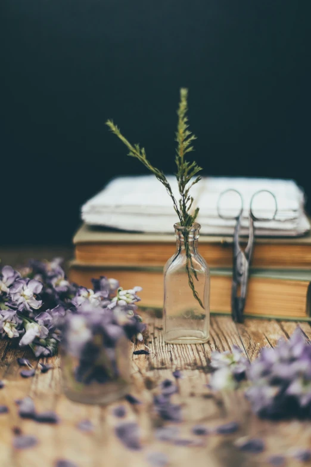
More than 1 inch wide: is that true of the clear glass bottle at (182,295)?
Yes.
Planning a pinch grasp: is the green sprig at (181,177) narrower than the 0.71 inches finger gap?
No.
real length of the stack of paper at (207,195)?
8.2 inches.
